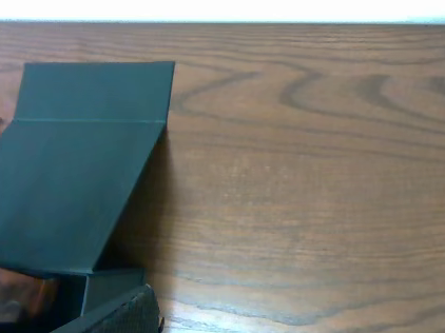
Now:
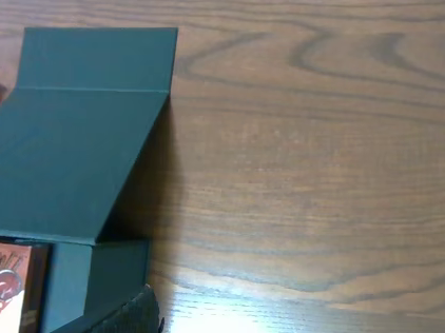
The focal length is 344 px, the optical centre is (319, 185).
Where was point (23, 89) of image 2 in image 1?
[21, 120]
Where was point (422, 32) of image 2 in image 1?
[405, 74]
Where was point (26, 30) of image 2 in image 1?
[26, 64]
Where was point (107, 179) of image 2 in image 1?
[98, 212]
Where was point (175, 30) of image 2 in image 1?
[172, 63]
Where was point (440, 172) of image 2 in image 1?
[424, 207]
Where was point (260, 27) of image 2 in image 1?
[253, 67]
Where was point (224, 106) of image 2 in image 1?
[216, 141]
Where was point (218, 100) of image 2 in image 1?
[211, 135]
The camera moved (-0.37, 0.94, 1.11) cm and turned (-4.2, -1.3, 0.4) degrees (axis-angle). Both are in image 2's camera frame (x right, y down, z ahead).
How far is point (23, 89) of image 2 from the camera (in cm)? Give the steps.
Match in image 1: (21, 120)
Lens distortion: small
With the camera's turn undone = (21, 120) rotated by (4.2, 1.3, -0.4) degrees = (29, 97)
Shift in y = 97 - 89 = 8 px, too small to triangulate
Depth ≈ 41.1 cm
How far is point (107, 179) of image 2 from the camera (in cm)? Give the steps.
Match in image 1: (98, 212)
Lens distortion: small
With the camera's turn undone = (98, 212) rotated by (4.2, 1.3, -0.4) degrees = (110, 188)
Shift in y = 188 - 179 = 9 px, too small to triangulate
Depth ≈ 32.3 cm
